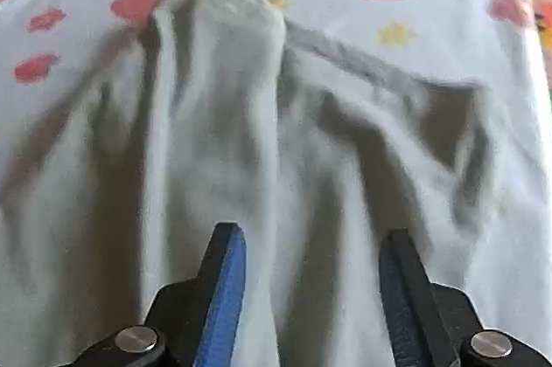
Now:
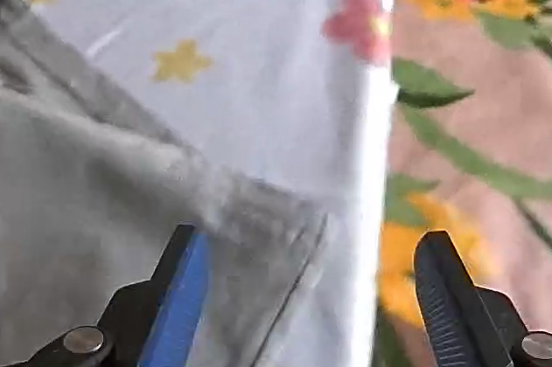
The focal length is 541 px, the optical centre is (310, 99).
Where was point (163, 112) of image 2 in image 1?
[392, 61]
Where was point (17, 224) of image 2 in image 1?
[305, 122]
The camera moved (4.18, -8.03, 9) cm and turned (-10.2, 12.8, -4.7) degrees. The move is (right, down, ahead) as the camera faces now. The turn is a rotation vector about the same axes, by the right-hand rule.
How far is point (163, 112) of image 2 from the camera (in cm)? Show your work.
In image 1: (392, 61)
Lens distortion: small
With the camera's turn undone = (392, 61) rotated by (10.2, -12.8, 4.7) degrees = (278, -35)
Parallax in y = -35 - 112 = -147 px
Pixels from centre = -35 - 99 = -134 px
Depth = (focal length · move down - pixels from centre · move ahead) / parallax = (541 · (-8.03) - (-134) · 9) / (-147) = (-4344.23 - (-1206)) / (-147) = -3138.23 / (-147) = 21.3 cm
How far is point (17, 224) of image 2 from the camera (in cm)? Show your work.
In image 1: (305, 122)
Lens distortion: too large to triangulate
Estimated depth ≈ 16.3 cm
